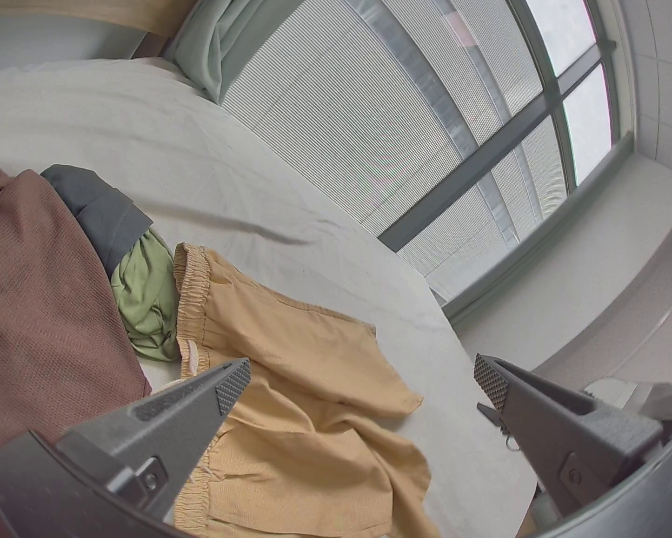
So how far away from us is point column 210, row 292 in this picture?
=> The camera is separated from point column 210, row 292 by 243 mm.
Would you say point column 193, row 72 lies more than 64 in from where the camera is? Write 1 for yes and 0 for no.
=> 0
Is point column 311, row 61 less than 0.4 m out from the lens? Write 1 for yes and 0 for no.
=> 0
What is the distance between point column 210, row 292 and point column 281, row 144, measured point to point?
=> Measured in 3D, the distance from point column 210, row 292 to point column 281, row 144 is 1011 mm.
